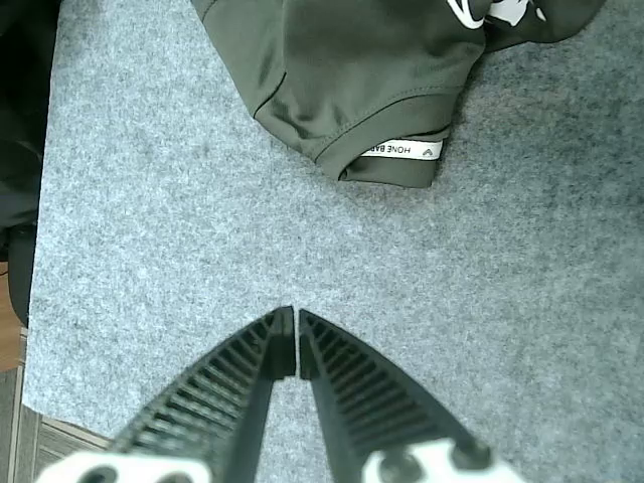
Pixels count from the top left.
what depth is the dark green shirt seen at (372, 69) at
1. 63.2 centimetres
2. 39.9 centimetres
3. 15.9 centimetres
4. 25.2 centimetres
4.

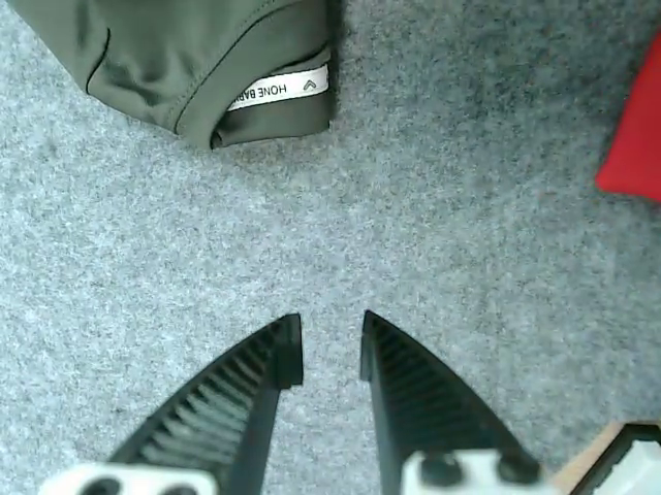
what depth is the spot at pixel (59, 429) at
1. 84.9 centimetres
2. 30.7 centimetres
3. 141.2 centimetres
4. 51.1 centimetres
2.

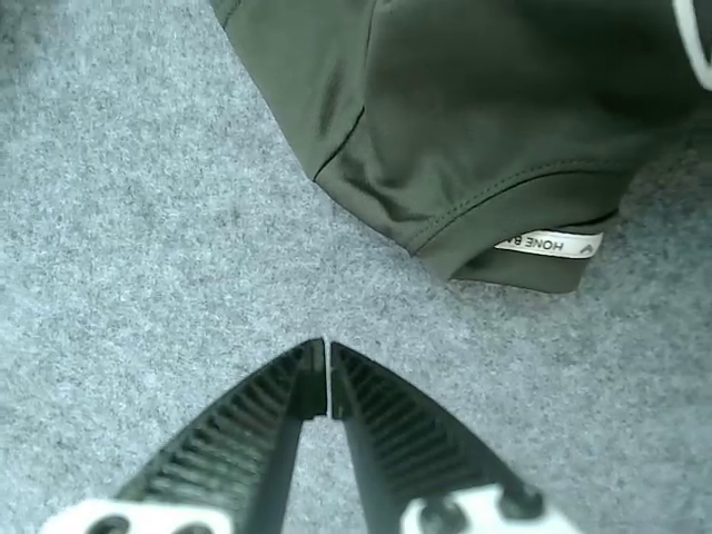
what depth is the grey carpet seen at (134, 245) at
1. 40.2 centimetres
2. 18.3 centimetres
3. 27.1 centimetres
3.

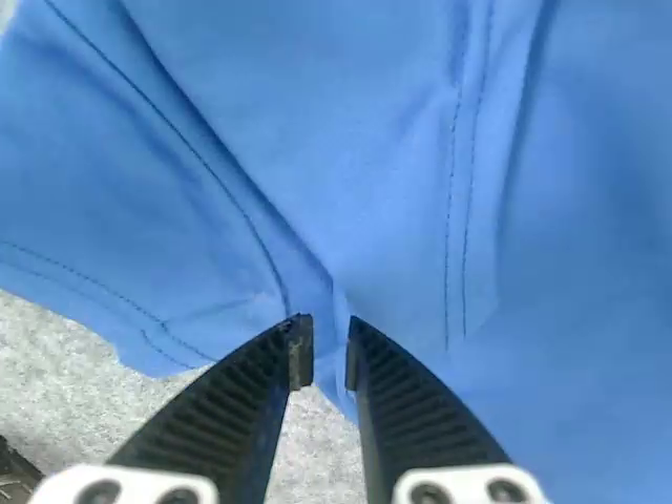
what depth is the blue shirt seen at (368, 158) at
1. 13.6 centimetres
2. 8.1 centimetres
1.

